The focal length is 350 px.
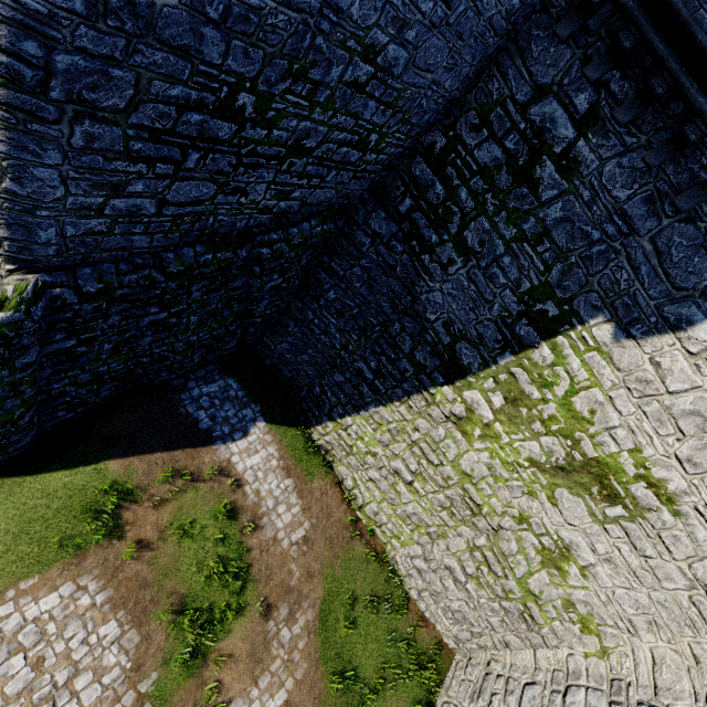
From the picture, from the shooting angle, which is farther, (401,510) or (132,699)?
(401,510)

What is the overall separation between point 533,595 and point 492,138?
13117 millimetres

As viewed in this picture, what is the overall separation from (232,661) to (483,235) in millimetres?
12699

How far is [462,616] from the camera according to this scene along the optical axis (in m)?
12.5

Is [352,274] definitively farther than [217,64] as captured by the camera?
Yes

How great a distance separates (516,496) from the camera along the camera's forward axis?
1070 centimetres

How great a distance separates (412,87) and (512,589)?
14.0 metres

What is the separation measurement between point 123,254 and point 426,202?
721 centimetres

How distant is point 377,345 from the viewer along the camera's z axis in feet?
37.4

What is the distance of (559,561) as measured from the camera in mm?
10570

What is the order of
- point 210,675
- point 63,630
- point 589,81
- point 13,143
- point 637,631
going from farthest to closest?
point 637,631 > point 210,675 > point 63,630 > point 589,81 > point 13,143

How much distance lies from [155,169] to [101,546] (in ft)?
28.8

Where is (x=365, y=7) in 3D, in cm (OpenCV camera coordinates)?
(16, -472, 482)

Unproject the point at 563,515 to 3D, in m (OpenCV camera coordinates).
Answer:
(5.97, 4.59, 10.02)

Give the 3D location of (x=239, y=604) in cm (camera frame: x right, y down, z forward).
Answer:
(-315, 693, 975)

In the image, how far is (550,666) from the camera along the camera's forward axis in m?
11.1

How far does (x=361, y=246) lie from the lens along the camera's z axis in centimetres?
1045

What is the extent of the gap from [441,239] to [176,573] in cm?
1133

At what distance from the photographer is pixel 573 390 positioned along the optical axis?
8836 mm

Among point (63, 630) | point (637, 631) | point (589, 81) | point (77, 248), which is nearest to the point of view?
point (77, 248)

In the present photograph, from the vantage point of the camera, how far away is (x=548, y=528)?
10430 mm

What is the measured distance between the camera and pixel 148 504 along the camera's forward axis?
9.47 metres

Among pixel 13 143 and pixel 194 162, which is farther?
pixel 194 162
